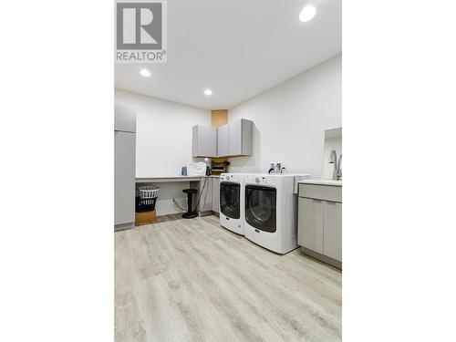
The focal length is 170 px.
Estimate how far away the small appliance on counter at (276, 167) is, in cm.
270.1
